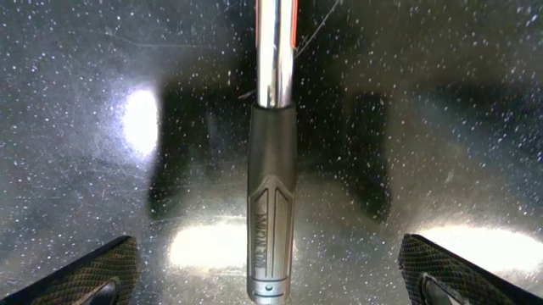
The depth of point (210, 151) is 4 in.
Point (69, 76) lies at roughly 3 in from the camera.
The range from the camera to point (28, 239) is 4 in.
The estimated distance from point (69, 76) to point (210, 151) is 2 in.
The z-distance from the camera to point (412, 205) is 4 in.
From the viewpoint of this photo, point (91, 61) is 3 in away.
From the lens, point (420, 113) is about 3 in away.
